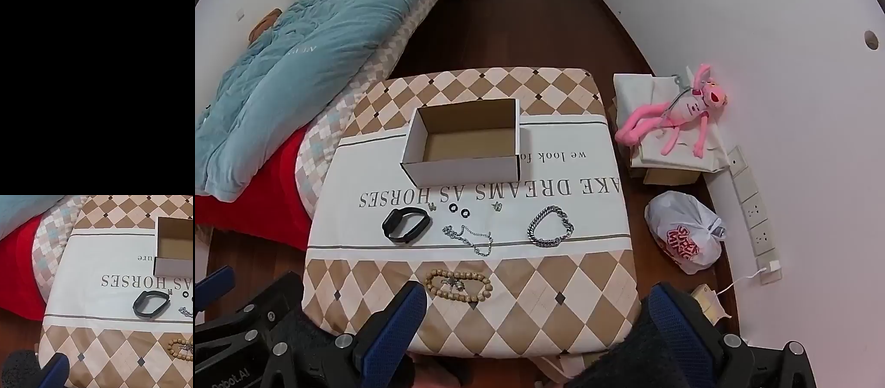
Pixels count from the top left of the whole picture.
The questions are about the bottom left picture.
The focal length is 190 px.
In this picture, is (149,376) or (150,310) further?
(150,310)

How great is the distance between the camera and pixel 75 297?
1.411 feet

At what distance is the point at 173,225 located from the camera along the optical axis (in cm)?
40.7

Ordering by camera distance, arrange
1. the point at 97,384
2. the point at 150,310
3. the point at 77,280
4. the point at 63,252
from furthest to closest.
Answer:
the point at 63,252, the point at 77,280, the point at 150,310, the point at 97,384

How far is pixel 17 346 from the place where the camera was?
91.0 centimetres

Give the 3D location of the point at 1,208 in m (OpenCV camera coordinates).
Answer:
(-0.262, -0.212, 0.423)

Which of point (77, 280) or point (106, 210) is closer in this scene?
point (77, 280)

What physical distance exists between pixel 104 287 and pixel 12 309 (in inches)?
18.52

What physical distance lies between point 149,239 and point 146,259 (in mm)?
62

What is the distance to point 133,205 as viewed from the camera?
0.522m

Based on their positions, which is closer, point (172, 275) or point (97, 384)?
point (97, 384)

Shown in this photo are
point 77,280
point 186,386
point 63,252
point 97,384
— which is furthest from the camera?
point 63,252

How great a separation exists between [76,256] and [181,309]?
286 millimetres

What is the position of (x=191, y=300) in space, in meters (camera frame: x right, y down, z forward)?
(0.200, 0.018, 0.366)

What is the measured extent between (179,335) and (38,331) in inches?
29.32

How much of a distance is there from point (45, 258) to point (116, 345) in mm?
287

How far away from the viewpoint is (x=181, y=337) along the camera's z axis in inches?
13.33

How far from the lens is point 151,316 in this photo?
363mm

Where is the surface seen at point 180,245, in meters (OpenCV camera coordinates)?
(0.202, -0.116, 0.426)

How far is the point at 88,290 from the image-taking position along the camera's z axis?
1.409 ft

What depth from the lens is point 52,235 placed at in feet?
1.641

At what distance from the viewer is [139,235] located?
46.8cm

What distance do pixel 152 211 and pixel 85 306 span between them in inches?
12.90
